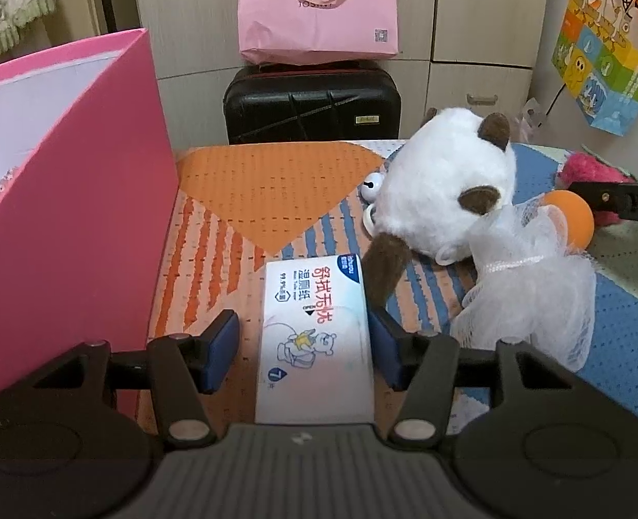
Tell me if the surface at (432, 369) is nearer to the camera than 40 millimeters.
no
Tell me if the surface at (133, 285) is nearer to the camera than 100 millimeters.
no
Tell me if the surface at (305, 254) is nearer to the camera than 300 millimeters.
yes
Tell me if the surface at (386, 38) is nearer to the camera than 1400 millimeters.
yes
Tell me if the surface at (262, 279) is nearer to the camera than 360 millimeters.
yes
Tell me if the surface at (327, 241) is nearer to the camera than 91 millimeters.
no
